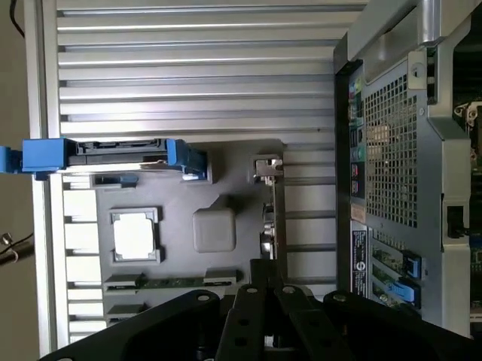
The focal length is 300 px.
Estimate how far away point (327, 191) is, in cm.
34.6
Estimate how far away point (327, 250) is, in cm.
34.8
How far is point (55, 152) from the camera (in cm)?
18.4
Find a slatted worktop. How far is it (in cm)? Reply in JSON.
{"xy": [196, 75], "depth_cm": 34.6}
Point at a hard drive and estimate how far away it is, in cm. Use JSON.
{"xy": [114, 154], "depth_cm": 18.9}
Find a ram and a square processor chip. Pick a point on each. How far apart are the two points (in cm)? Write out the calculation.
Ram: at (177, 282), depth ≈ 32.8 cm
Square processor chip: at (136, 235), depth ≈ 32.6 cm
Difference in the image plane ≈ 6.8 cm
Depth difference = 32.8 - 32.6 = 0.2 cm
Straight-line distance = sqrt(difference in the image plane^2 + depth difference^2) = sqrt(6.8^2 + 0.2^2) = 6.8 cm
